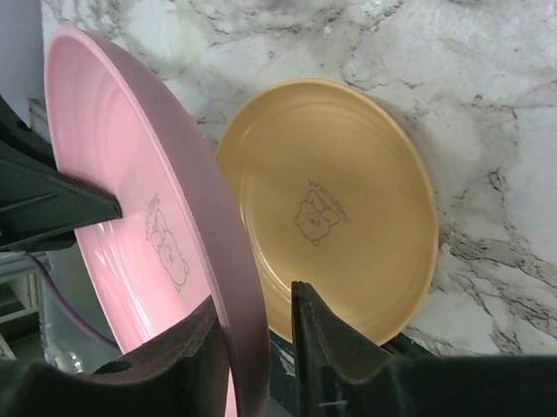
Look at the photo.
If the robot shifts sideways to the camera's right, does it go away from or toward the plain pink plate seen at (177, 249)?
away from

Should a person facing the camera turn right to look at the plain pink plate seen at (177, 249)?
yes

